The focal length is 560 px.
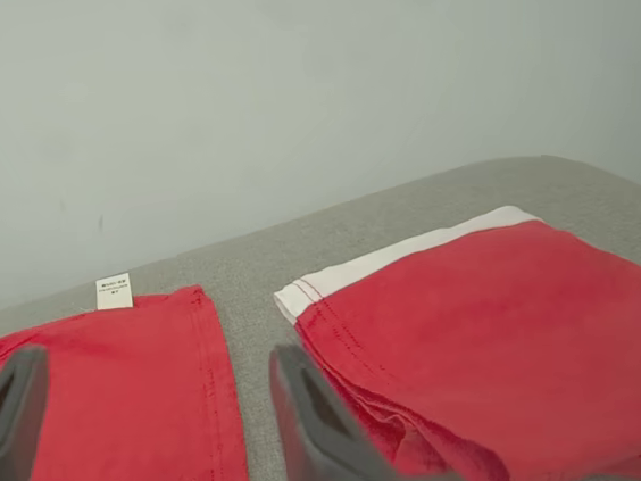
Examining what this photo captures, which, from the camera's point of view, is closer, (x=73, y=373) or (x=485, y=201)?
(x=73, y=373)

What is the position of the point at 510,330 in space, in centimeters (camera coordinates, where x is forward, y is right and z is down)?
(27.4, 8.3, 4.1)

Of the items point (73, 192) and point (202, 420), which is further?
point (73, 192)

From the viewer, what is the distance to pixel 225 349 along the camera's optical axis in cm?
32.9

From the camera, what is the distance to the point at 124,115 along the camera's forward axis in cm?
56.0

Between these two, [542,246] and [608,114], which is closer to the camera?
[542,246]

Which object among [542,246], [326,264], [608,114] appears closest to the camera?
[542,246]

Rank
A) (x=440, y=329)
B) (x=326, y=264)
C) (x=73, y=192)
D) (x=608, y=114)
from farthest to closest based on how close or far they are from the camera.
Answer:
(x=608, y=114)
(x=73, y=192)
(x=326, y=264)
(x=440, y=329)

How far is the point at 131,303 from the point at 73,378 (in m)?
0.08

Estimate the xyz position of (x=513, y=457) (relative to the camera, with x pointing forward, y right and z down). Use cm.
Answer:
(19.2, 6.1, 7.0)

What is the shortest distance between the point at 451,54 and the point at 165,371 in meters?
0.48

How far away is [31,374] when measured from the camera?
0.09 meters

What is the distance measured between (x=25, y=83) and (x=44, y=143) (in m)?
0.06

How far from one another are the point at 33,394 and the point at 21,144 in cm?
53.7

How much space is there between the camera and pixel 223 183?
623 mm

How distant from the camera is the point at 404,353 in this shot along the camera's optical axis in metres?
0.26

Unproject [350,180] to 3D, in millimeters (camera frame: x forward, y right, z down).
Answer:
(670, 31, -67)

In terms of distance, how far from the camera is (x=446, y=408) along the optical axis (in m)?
0.22

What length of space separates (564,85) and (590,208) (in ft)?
0.96

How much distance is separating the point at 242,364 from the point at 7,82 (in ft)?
1.30

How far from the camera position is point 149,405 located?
0.30 meters

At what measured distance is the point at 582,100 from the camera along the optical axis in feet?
2.36

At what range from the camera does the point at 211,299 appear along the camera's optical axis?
0.38 metres
